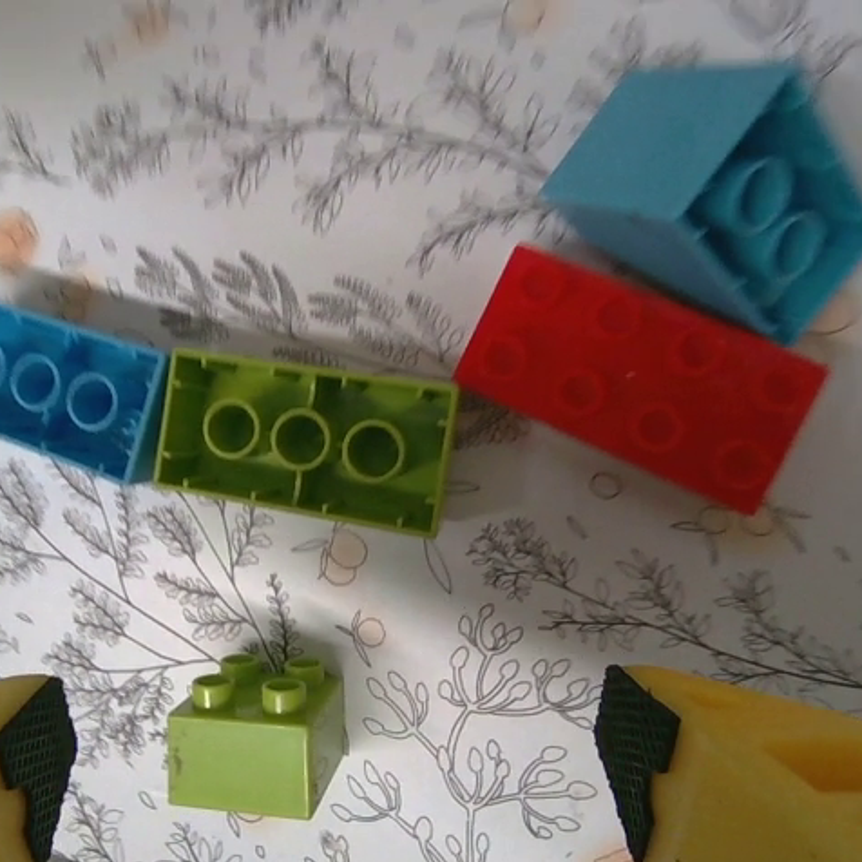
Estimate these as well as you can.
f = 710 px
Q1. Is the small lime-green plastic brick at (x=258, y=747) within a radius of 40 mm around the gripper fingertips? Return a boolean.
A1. False

